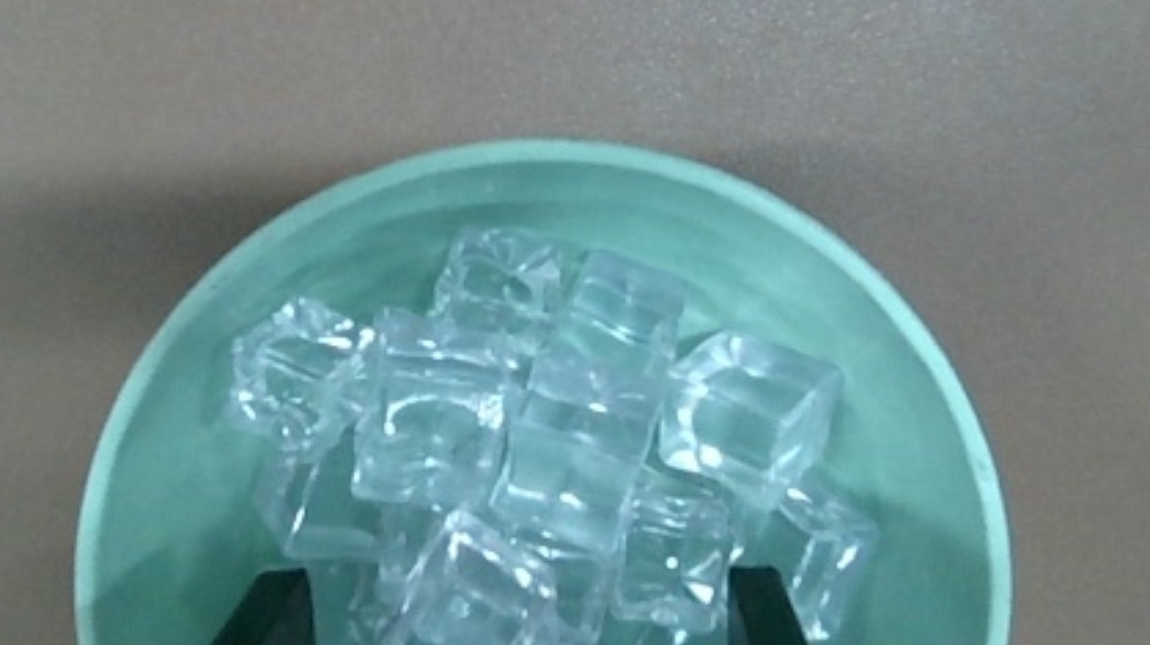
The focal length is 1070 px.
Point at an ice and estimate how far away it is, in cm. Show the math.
Position in the image: (750, 402)
Edge pixels: (671, 387), (823, 445)
Apparent size = √((823 - 671)² + (445 - 387)²) = 163 px
Actual size ≈ 2.7 cm
Distance from the camera = focal length × actual size / apparent size = 1070 × 2.7 / 163 = 17.7 cm
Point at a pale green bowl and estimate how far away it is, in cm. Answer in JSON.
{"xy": [171, 542], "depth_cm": 16.7}
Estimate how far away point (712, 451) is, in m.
0.18
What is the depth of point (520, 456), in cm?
17.8
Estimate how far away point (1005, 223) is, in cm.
19.9
